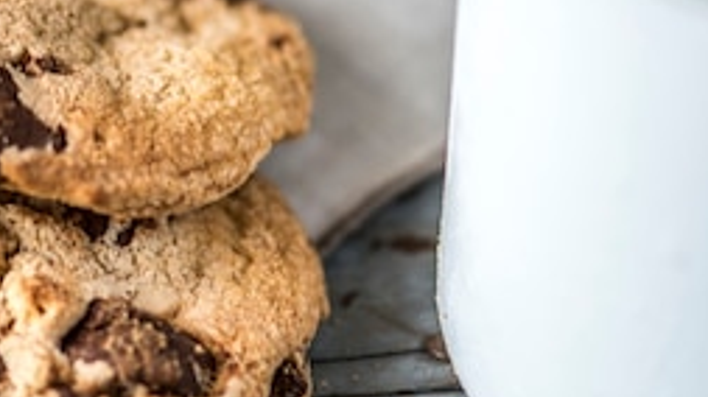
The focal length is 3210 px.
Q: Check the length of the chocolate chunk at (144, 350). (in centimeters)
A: It's 1.5 cm long.
